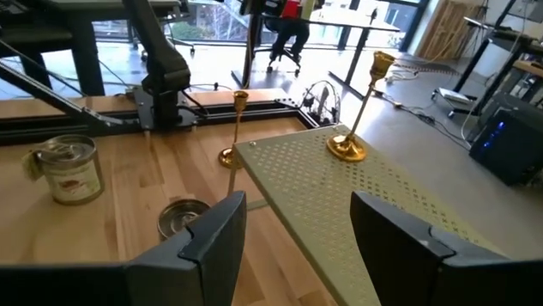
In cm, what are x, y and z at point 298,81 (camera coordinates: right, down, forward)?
(32.8, -84.9, 328.3)

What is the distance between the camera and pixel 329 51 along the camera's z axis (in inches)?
176.70

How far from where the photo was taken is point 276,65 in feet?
11.58

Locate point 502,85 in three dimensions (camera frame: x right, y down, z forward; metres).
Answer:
(2.500, -0.729, 2.918)

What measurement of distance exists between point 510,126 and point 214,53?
10.530 feet

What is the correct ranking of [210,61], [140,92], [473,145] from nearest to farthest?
[140,92] < [473,145] < [210,61]

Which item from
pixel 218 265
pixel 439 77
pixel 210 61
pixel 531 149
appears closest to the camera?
pixel 218 265

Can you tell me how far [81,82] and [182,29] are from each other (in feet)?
9.24

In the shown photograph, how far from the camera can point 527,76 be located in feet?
8.82

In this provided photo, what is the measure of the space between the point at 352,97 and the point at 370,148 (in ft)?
9.67

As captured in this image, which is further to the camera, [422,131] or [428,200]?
[422,131]

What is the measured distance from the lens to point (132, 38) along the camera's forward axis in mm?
3353

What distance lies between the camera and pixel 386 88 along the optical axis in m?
3.65

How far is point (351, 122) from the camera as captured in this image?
2734mm

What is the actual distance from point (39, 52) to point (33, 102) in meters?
0.30

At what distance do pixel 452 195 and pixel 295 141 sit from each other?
7.001 ft

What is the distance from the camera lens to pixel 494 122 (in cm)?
244.1

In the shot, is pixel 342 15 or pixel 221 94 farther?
pixel 342 15

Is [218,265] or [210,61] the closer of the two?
[218,265]

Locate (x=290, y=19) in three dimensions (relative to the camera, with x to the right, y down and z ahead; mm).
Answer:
(159, -1112, 2300)

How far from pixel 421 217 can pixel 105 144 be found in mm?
608

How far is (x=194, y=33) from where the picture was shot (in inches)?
138.35

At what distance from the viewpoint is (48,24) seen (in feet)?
2.89
